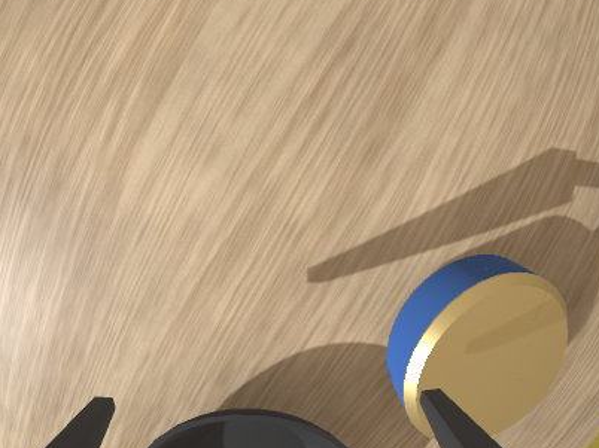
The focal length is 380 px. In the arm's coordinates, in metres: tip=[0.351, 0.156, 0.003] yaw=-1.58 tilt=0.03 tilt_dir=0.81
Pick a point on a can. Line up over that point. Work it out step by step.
Can: at (479, 341)
Where the gripper would land: (268, 335)
Gap right in the picture ≈ 0.081 m
Gap up in the picture ≈ 0.011 m
Picture right, in the arm's axes = (cos(yaw), sin(yaw)) = (cos(-1.58), sin(-1.58)) = (-0.009, -1.000)
Picture up, in the arm's axes = (-sin(yaw), cos(yaw)) = (1.000, -0.009)
Move = gap right × picture right + gap up × picture up = 0.081 × (-0.009, -1.000) + 0.011 × (1.000, -0.009) = (0.010, -0.081) m
New position = tip + move = (0.351, 0.156) + (0.010, -0.081) = (0.361, 0.075) m
Distance to move = √(0.010² + (-0.081)²) = 0.082 m
Lined up before moving (within 0.02 m)? 0.082 ≥ 0.02, so no
